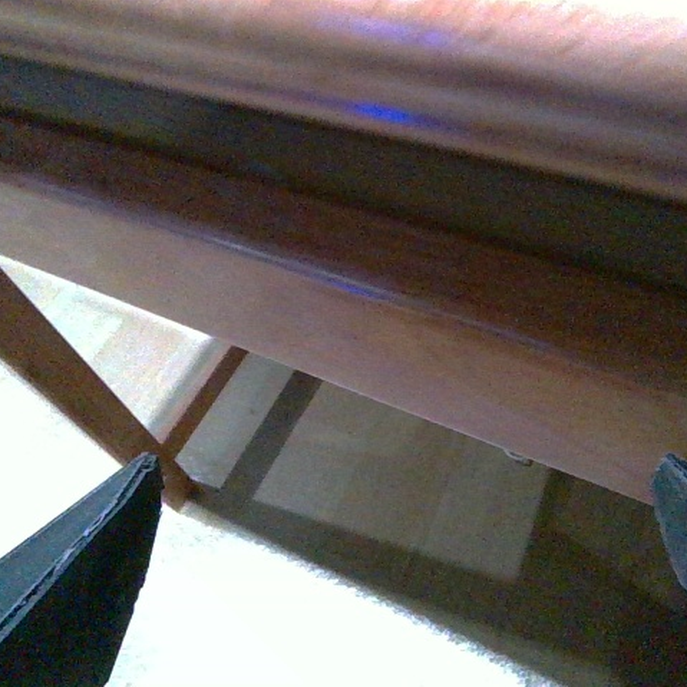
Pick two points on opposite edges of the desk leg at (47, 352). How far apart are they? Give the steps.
Actual size ≈ 5.2 cm
Endpoints: (25, 379), (62, 335)
Apparent size = √((62 − 25)² + (379 − 335)²) = 57 px
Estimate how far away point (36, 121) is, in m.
0.157
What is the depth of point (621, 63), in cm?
6.6
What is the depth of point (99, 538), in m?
0.079
